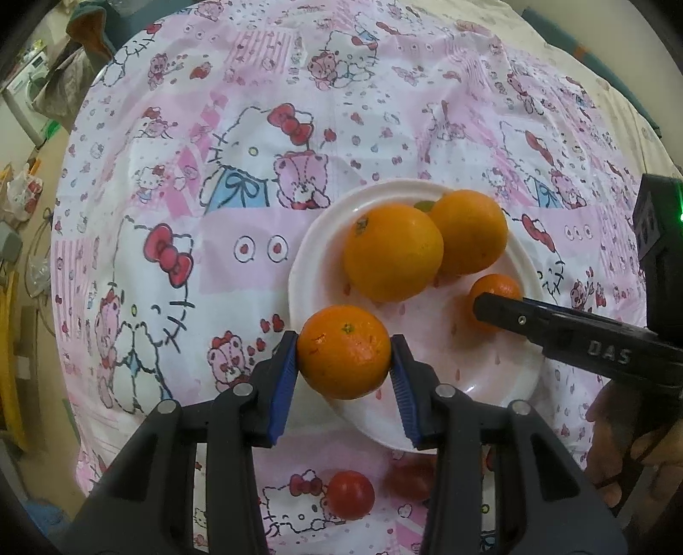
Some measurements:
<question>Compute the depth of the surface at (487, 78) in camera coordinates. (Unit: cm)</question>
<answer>The depth is 28.6 centimetres.</answer>
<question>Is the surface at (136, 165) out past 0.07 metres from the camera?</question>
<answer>Yes.</answer>
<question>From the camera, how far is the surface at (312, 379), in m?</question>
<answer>0.101 metres from the camera.</answer>
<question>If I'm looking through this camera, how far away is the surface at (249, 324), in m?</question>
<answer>Depth: 0.153 metres.</answer>
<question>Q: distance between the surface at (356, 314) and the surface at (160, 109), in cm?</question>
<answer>28.7 centimetres</answer>
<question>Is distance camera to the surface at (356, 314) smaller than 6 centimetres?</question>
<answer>No.</answer>
